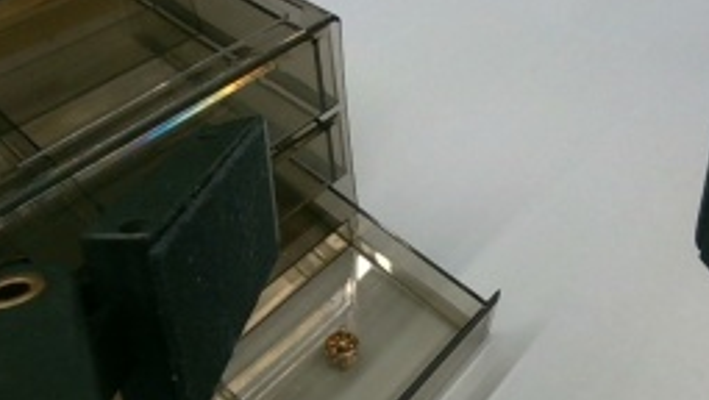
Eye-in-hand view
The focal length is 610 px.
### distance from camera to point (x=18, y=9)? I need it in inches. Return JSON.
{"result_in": 9.5}

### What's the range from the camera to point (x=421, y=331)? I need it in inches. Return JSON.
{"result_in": 8.9}

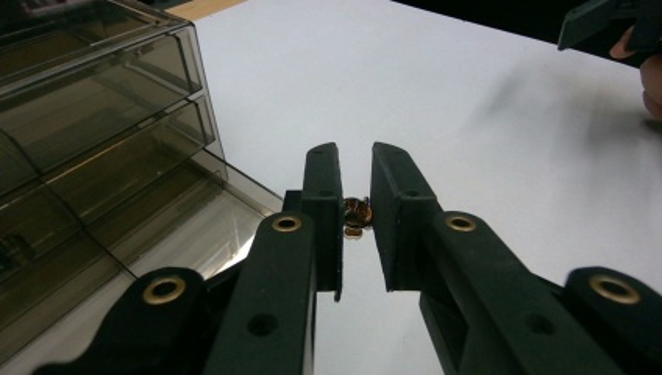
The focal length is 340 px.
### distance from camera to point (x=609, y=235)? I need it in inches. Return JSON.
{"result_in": 8.6}

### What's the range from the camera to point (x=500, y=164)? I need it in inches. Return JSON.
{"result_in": 10.1}

